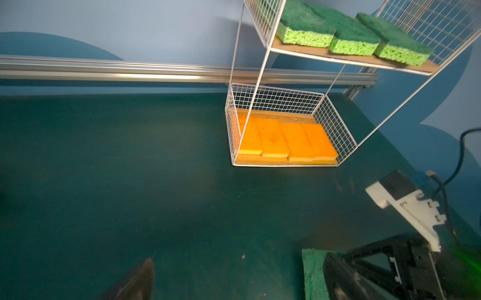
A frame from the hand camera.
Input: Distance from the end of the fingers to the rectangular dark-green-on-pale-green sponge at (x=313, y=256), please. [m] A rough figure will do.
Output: ~0.27 metres
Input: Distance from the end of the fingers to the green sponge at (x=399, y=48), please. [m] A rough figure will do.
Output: ~0.31 metres
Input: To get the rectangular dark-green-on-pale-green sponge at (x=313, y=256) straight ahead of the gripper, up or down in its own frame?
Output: down
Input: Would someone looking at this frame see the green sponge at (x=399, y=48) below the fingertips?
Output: no
